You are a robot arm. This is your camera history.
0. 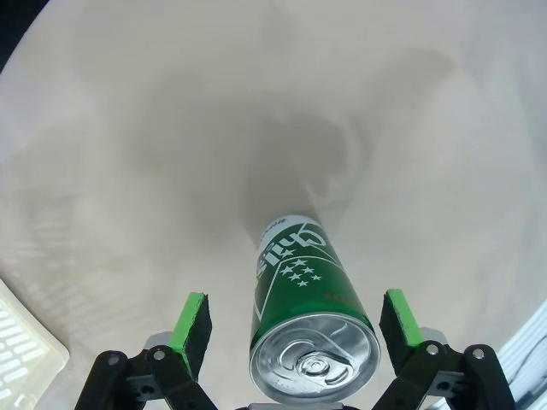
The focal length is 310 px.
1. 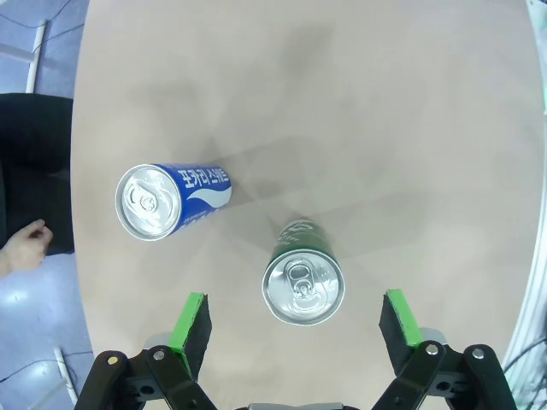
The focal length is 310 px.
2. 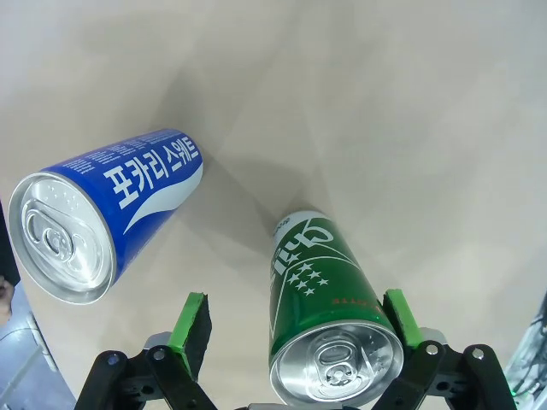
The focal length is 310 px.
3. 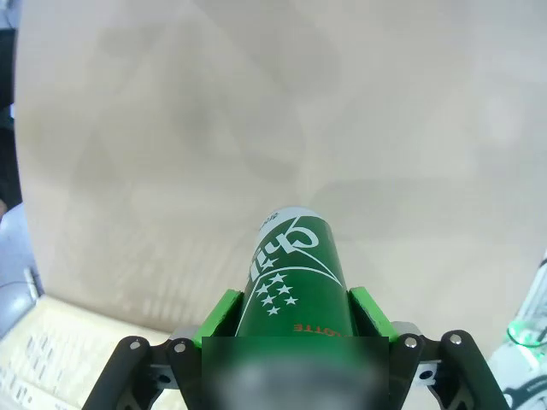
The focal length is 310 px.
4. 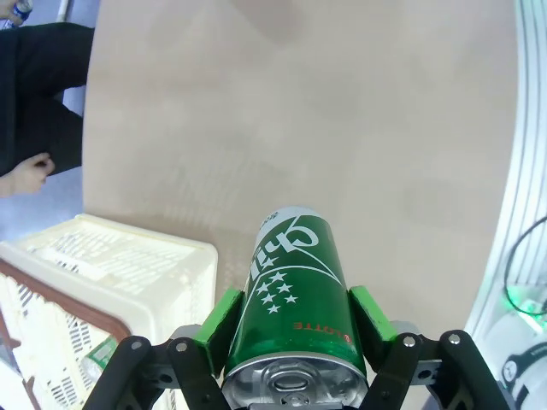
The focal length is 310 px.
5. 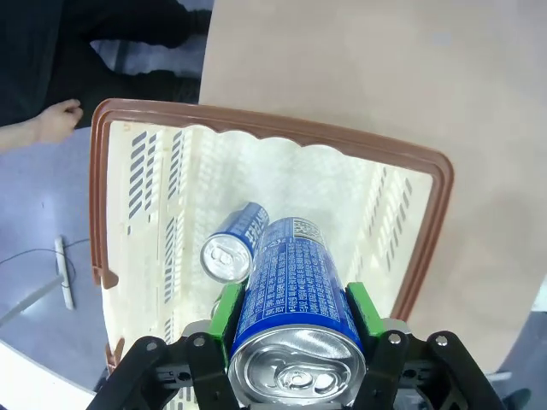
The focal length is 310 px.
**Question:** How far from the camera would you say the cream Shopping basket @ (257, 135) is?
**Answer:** It's roughly 184mm from the lens.

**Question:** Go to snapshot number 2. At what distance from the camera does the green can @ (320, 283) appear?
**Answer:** 122mm.

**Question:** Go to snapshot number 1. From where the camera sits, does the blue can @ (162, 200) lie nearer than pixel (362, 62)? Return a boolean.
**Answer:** true

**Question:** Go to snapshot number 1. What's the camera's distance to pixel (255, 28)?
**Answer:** It's roughly 294mm from the lens.

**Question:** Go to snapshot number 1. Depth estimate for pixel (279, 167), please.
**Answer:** 310mm, roughly.

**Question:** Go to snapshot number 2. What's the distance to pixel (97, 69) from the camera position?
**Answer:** Close to 187mm.

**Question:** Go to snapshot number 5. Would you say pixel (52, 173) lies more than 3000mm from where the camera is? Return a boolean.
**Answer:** false

